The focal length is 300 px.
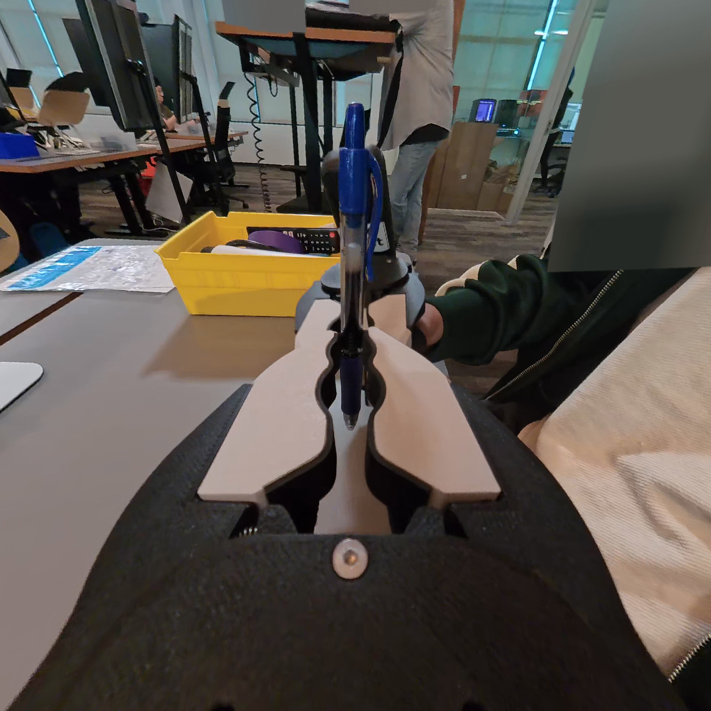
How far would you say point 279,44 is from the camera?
1.296m

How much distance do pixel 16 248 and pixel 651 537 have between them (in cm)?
60.7

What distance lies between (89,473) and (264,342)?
0.734 feet

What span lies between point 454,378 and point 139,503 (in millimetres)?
1460

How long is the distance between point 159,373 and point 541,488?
1.321ft

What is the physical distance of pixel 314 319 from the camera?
21.3cm

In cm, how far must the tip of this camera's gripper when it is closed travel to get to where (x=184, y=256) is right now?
35.2

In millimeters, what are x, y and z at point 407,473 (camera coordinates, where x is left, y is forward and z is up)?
(-12, 68, -27)

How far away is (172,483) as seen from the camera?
66 mm

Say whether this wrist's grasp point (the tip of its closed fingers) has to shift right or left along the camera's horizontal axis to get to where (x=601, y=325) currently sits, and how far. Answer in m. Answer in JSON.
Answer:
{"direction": "right", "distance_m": 0.255}

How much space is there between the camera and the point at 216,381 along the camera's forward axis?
1.156 feet

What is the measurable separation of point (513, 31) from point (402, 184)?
15.281ft

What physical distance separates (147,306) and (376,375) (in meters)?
0.515

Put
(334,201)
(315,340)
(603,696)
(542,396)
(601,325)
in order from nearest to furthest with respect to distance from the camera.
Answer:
(603,696)
(315,340)
(334,201)
(601,325)
(542,396)

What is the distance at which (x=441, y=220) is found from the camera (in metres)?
3.696

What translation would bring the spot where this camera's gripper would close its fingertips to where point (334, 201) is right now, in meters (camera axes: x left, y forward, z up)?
(0.014, 0.075, 0.104)

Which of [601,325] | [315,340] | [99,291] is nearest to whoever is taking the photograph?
[315,340]

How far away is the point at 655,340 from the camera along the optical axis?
236mm

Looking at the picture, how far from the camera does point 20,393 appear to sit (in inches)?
12.67

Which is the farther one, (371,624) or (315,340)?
(315,340)

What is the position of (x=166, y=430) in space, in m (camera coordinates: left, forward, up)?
(0.187, 0.296, -0.075)

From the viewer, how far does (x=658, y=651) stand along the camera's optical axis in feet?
0.618

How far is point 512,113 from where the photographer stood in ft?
13.159

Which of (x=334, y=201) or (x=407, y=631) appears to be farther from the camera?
(x=334, y=201)

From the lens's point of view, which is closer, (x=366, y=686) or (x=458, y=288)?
(x=366, y=686)

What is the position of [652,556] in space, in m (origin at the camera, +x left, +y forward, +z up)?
(-0.200, 0.201, -0.136)

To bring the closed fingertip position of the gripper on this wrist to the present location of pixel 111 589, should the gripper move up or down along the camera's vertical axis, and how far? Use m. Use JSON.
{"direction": "down", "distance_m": 0.048}
